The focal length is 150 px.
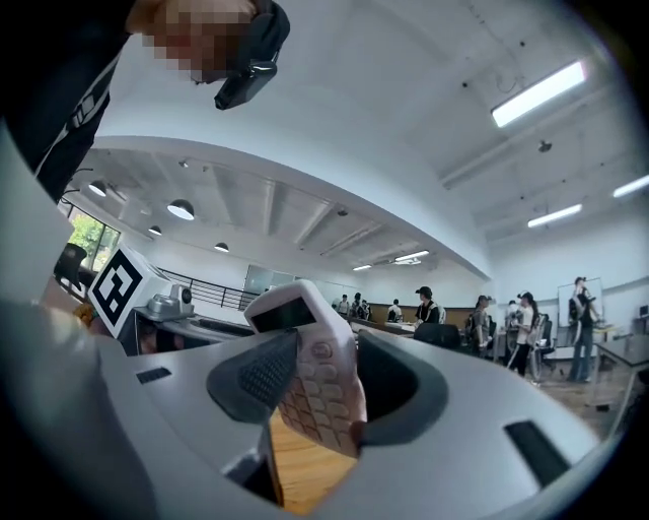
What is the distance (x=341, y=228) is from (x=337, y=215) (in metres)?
0.700

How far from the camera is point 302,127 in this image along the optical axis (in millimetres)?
1216

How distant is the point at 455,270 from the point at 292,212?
539.0 cm

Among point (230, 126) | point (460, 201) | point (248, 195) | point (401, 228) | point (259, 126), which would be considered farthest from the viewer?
point (248, 195)

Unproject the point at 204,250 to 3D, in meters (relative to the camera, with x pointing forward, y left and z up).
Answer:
(5.314, 5.061, 0.238)

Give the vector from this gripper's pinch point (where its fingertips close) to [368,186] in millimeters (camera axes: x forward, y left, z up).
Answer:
(1267, -414, 729)

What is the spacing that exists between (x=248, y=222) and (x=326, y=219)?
312.9cm

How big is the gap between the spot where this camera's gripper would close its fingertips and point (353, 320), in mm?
2848

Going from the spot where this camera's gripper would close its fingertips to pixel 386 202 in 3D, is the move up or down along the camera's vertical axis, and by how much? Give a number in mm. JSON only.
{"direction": "up", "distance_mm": 590}

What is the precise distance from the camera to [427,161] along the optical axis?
2057 mm

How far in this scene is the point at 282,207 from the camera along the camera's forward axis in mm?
4387

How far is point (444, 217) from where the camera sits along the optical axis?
1.960m

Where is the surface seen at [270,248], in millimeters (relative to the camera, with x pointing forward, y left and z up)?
(6314, 2425, 335)

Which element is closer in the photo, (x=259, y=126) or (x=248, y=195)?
(x=259, y=126)

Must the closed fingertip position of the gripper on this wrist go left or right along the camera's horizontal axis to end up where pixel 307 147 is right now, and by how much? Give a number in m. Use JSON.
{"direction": "left", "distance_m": 0.161}

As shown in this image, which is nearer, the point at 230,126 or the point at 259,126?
the point at 230,126

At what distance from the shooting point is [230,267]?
5711 millimetres

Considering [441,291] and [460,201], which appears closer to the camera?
[460,201]

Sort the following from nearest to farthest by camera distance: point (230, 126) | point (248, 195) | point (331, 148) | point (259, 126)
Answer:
point (230, 126), point (259, 126), point (331, 148), point (248, 195)

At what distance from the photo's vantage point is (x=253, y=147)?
96.3 cm

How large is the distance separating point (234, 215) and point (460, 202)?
6.679m

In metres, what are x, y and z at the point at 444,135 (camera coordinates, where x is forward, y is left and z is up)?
(1.528, -1.719, 1.756)

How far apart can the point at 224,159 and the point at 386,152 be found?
185.3 cm

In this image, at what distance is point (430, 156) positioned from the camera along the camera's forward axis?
195.3cm

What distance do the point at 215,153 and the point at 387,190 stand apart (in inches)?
64.89

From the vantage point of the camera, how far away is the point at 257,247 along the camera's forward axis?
20.011 feet

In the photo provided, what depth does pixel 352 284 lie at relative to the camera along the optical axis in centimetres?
663.5
